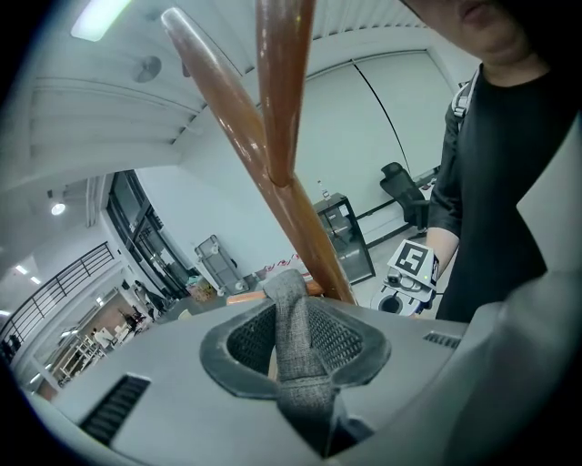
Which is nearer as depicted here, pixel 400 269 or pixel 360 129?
pixel 400 269

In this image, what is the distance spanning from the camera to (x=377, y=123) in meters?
1.420

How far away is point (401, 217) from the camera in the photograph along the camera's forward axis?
68.71 inches

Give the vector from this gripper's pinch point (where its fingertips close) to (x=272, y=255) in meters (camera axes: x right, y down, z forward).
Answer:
(-0.300, 0.325, 2.003)

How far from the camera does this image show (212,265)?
2252mm

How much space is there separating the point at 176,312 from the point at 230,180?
3788 mm

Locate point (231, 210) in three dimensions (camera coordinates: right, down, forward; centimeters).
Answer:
(-87.4, -30.2, 190.3)

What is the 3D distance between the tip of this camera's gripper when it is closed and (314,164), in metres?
1.928

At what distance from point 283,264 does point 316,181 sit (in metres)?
1.290

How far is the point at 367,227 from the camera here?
6.362 ft

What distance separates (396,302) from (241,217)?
6.511ft

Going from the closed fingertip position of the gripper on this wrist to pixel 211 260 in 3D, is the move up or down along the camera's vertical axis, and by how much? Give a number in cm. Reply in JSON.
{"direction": "down", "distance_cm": 47.7}

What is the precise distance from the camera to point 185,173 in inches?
68.16

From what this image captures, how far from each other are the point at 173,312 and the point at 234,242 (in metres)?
3.318

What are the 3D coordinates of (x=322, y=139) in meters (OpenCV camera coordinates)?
(0.421, -1.231, 1.614)

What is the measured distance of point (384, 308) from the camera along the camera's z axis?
0.216 meters

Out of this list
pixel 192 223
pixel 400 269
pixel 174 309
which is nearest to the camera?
pixel 400 269

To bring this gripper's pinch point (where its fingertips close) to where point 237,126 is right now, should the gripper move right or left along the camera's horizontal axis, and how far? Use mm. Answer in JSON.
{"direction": "left", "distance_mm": 54}

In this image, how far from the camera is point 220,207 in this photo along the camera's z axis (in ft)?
6.225

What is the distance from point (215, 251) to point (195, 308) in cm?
168.4

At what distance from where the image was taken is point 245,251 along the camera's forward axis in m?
2.135

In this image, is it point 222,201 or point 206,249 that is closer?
point 222,201

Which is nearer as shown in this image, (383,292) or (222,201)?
(383,292)

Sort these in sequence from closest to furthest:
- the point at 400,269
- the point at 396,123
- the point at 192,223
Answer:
the point at 400,269, the point at 396,123, the point at 192,223

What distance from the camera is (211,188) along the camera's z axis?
180.2 centimetres

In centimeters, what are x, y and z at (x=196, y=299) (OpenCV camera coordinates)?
(-219.5, 160.6, 262.6)

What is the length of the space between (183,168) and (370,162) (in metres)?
2.802
